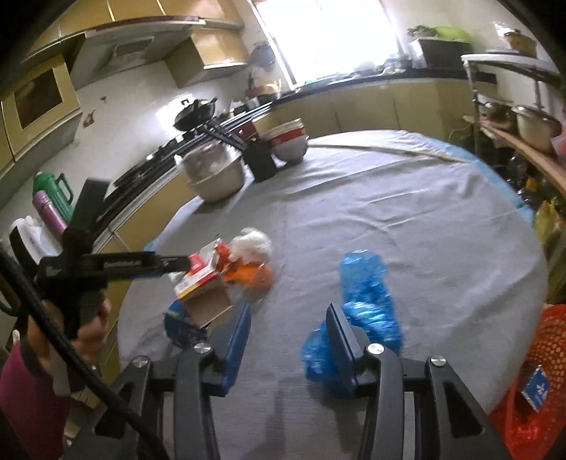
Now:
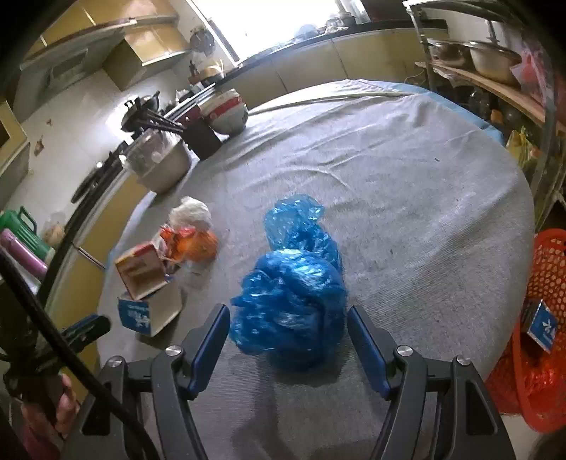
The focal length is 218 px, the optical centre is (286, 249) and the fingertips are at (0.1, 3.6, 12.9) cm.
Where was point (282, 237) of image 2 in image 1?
[352, 288]
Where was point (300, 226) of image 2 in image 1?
[367, 281]
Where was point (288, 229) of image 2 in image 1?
[356, 281]
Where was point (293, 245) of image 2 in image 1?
[361, 296]
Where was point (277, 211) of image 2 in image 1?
[348, 262]
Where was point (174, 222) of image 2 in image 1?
[236, 250]
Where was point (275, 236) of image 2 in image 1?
[345, 285]
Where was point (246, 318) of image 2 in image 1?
[313, 351]
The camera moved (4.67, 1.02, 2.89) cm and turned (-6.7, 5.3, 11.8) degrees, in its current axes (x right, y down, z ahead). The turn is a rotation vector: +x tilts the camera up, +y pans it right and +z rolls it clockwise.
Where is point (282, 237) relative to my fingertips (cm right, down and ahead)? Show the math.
Same point in image 1: (352, 288)
Lens distortion: small
Corrected for the turn = (352, 288) rotated by (6.7, -5.3, -11.8) degrees = (334, 250)
Shift in x = 334 - 282 = 52 px
Pixels from centre = 334 - 286 = 48 px
Depth = (focal length * move right - pixels from centre * move ahead) / shift = (218 * 4.67 - 48 * 2.89) / 52 = (1018.06 - 138.72) / 52 = 879.34 / 52 = 16.9 cm
Right of the camera = (x - centre x) * depth / focal length = (282 - 286) * 16.9 / 218 = -0.3 cm
Down from the camera = (y - centre y) * depth / focal length = (237 - 249) * 16.9 / 218 = -0.9 cm
From the fingertips = (right, down, depth) - fingertips = (-0.3, -0.9, 16.9) - (0.1, 3.6, 12.9) = (-0.4, -4.5, 4.0) cm
If I closed now, would that point be between the fingertips? no
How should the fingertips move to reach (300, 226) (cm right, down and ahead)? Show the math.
Same point in image 1: (367, 281)
Lens distortion: too large to triangulate
Depth ~ 16.2 cm
Right of the camera = (x - centre x) * depth / focal length = (300 - 286) * 16.2 / 218 = 1.0 cm
Down from the camera = (y - centre y) * depth / focal length = (226 - 249) * 16.2 / 218 = -1.7 cm
From the fingertips = (right, down, depth) - fingertips = (1.0, -1.7, 16.2) - (0.1, 3.6, 12.9) = (0.9, -5.3, 3.3) cm
If I closed now, would that point be between the fingertips? no
